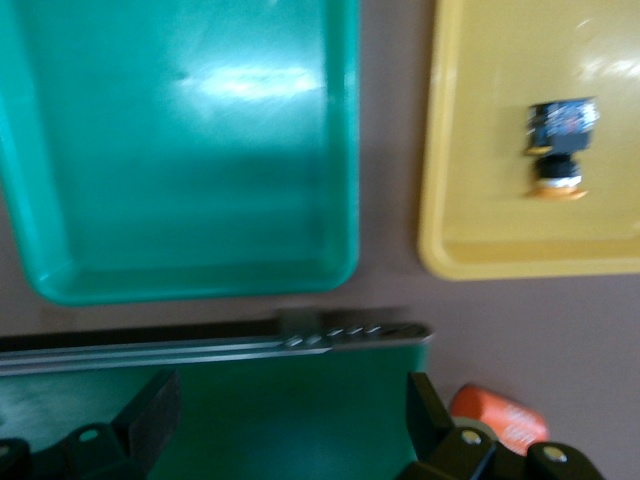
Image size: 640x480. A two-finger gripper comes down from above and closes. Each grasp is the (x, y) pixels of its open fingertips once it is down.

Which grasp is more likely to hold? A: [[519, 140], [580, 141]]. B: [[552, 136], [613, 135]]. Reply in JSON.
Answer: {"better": "A", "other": "finger_hits_object"}

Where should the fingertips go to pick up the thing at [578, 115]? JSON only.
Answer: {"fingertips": [[543, 96], [552, 202]]}

